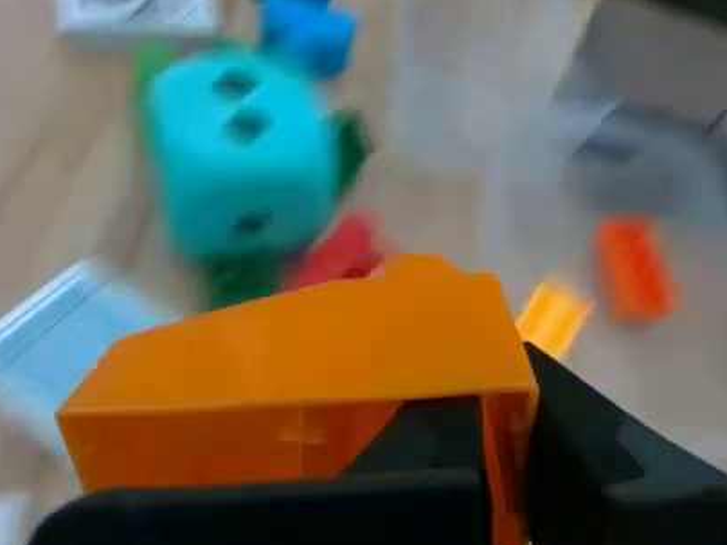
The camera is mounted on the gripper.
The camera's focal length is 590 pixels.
Input: Please tell me the depth of point column 526, row 306 as seen from the camera. I need it in centimeters. Roughly is fine.
Output: Roughly 31 cm.
Input: Tell me the distance between point column 400, row 250 and point column 526, row 306. I need it in centimeters. Roughly is fine.
Output: Best guess: 8 cm.
Input: Based on this photo, what's the distance between point column 278, row 403 and point column 501, row 267? I need it in centimeters. Roughly is fine.
Output: That's roughly 28 cm.
Input: Has point column 400, row 250 got more than 22 cm of space between it and the camera? Reply YES or NO.
Output: YES
Input: Range to point column 278, row 403? I need it in centimeters. Roughly is fine.
Output: The depth is 8 cm.
